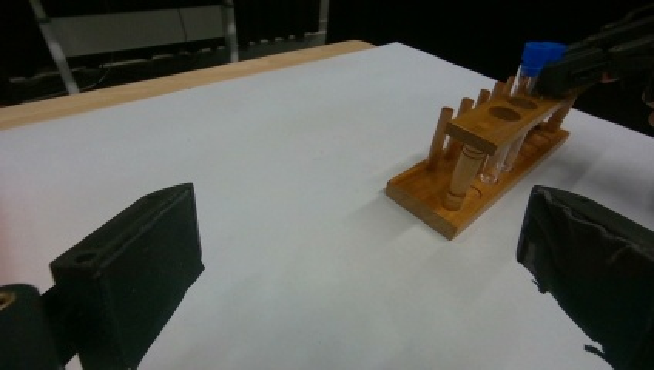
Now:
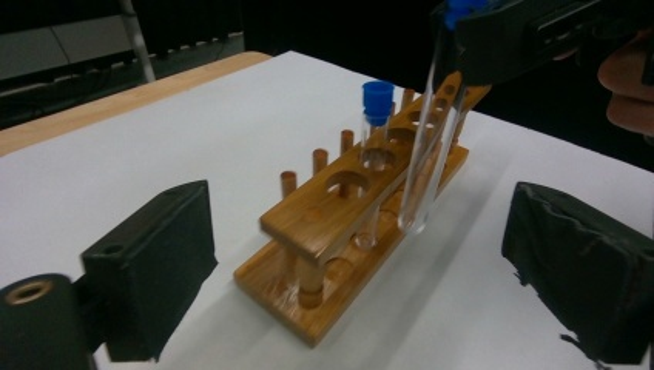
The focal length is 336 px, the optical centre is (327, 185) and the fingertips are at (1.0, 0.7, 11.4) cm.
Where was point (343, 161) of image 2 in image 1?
[496, 102]
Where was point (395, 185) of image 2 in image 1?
[538, 121]
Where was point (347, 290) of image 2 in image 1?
[478, 205]
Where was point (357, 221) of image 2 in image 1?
[516, 134]
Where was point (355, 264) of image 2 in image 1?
[481, 191]
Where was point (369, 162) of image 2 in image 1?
[518, 104]
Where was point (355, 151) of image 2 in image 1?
[504, 98]
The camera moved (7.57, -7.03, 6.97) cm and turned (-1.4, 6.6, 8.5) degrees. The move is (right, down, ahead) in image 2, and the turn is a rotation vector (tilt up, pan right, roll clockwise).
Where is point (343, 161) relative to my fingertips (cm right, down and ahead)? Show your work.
Same point in image 1: (496, 102)
Lens distortion: small
Corrected for the turn = (496, 102) rotated by (1.4, -6.6, -8.5) degrees = (437, 77)
Shift in x = 437 - 343 = 94 px
Pixels from centre = 437 - 327 = 110 px
Depth = (focal length * move right - pixels from centre * move ahead) / shift = (336 * 7.57 - 110 * 6.97) / 94 = (2543.52 - 766.7) / 94 = 1776.82 / 94 = 18.9 cm
Right of the camera = (x - centre x) * depth / focal length = (343 - 327) * 18.9 / 336 = 0.9 cm
Down from the camera = (y - centre y) * depth / focal length = (161 - 185) * 18.9 / 336 = -1.3 cm
Offset = (right, down, depth) - fingertips = (0.9, -1.3, 18.9) - (1.0, 0.7, 11.4) = (-0.1, -2.0, 7.5) cm
Between the fingers? no
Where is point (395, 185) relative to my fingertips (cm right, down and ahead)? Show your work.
Same point in image 1: (538, 121)
Lens distortion: small
Corrected for the turn = (538, 121) rotated by (1.4, -6.6, -8.5) degrees = (477, 90)
Shift in y = 90 - 185 = -95 px
Pixels from centre = 90 - 185 = -95 px
Depth = (focal length * move down - pixels from centre * move ahead) / shift = (336 * (-7.03) - (-95) * 6.97) / (-95) = (-2362.08 - (-662.15)) / (-95) = -1699.93 / (-95) = 17.9 cm
Right of the camera = (x - centre x) * depth / focal length = (395 - 327) * 17.9 / 336 = 3.6 cm
Down from the camera = (y - centre y) * depth / focal length = (185 - 185) * 17.9 / 336 = 0.0 cm
Offset = (right, down, depth) - fingertips = (3.6, 0.0, 17.9) - (1.0, 0.7, 11.4) = (2.6, -0.7, 6.5) cm
Between the fingers? no
